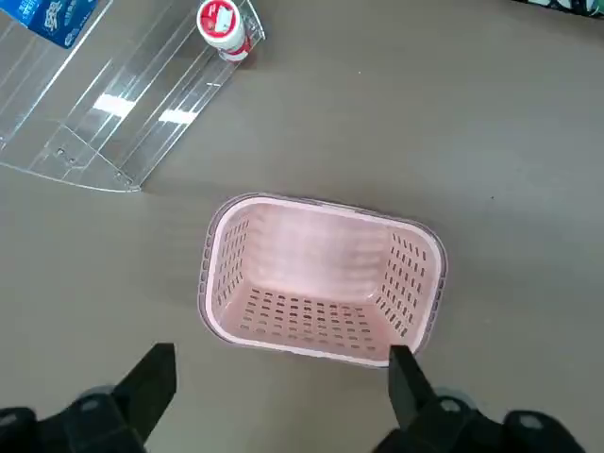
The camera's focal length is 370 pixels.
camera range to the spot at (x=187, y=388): 66.8 cm.
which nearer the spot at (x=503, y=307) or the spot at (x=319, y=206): The spot at (x=319, y=206).
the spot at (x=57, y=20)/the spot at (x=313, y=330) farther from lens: The spot at (x=313, y=330).
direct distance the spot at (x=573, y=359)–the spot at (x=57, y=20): 91.5 cm.
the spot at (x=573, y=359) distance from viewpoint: 67.6 cm.
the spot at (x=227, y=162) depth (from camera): 59.5 cm.
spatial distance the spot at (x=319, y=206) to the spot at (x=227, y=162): 22.4 cm.
